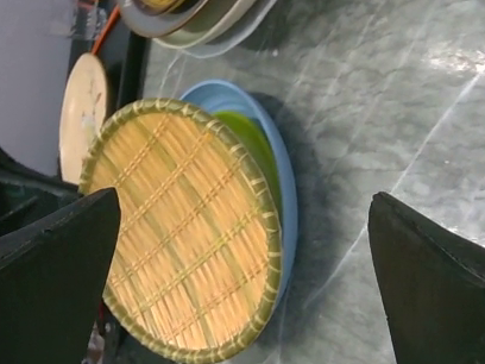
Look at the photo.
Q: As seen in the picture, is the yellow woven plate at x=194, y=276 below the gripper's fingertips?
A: Yes.
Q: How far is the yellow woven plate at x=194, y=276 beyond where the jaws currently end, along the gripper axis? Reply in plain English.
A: Along the tool axis, the yellow woven plate at x=194, y=276 sits beyond the tool tip by 5.3 cm.
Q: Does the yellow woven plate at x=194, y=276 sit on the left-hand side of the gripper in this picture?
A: Yes.
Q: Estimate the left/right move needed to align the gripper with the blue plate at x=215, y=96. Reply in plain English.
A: I need to move sideways to line up with the blue plate at x=215, y=96, and the move is 2.9 cm to the left.
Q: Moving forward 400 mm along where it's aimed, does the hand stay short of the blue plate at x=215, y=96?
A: No.
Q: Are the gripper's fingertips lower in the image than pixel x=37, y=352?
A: No.
